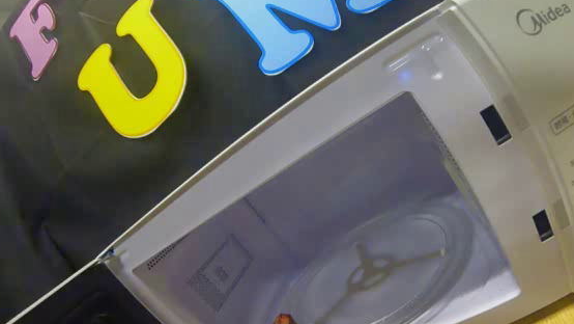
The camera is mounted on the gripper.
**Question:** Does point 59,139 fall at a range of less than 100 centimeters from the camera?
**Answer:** yes

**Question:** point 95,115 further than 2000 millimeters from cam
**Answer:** no

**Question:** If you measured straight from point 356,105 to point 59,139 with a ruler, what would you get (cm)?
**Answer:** 89.4 centimeters

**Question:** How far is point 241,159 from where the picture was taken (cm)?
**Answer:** 20.0 centimeters

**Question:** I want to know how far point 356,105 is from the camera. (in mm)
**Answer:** 171 millimeters

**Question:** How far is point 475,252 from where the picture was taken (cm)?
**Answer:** 26.0 centimeters

